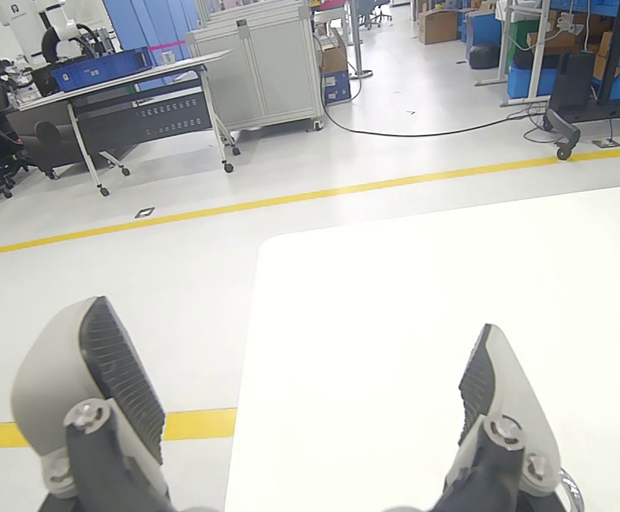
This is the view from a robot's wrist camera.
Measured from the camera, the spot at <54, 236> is 98 inches away.
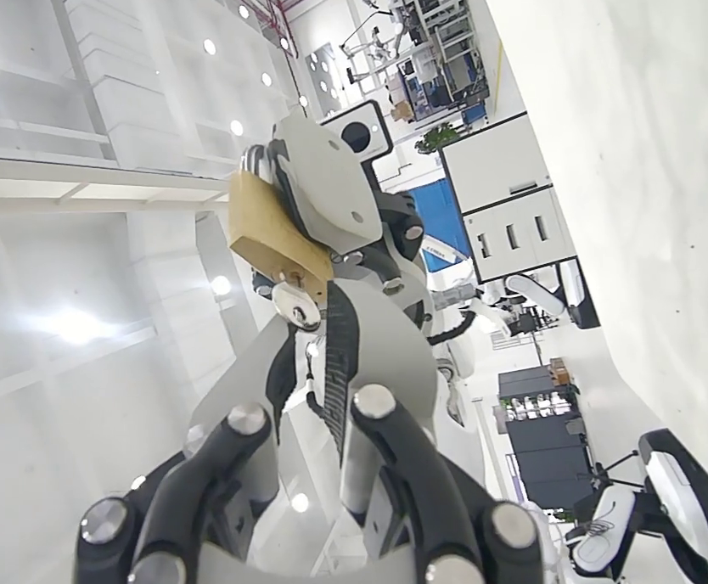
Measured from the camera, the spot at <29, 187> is 108 inches away.
